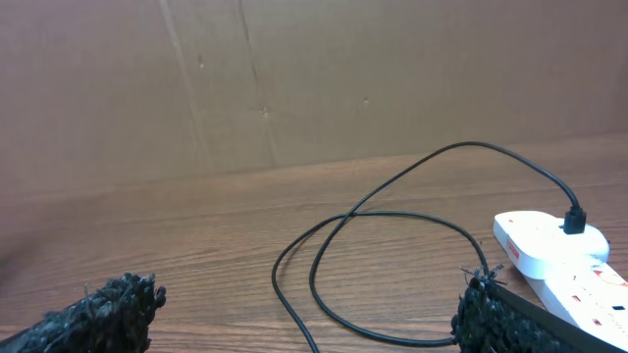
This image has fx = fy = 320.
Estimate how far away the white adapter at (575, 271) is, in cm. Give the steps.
Physical size ≈ 6.6 cm
Opposite edges: (540, 298), (608, 248)
Apparent size = √((608 - 540)² + (298 - 248)²) = 84 px
Distance = focal length × physical size / apparent size = 320 × 6.6 / 84 = 25.1 cm
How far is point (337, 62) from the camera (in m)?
0.561
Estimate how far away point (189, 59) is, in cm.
59.0
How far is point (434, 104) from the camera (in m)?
0.572
